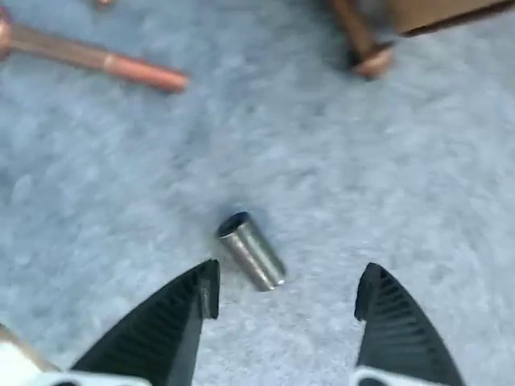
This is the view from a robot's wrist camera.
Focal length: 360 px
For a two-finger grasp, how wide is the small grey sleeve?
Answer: 0.7 in
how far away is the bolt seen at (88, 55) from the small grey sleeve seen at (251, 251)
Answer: 4.0 in
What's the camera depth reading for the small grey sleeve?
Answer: 6.4 in
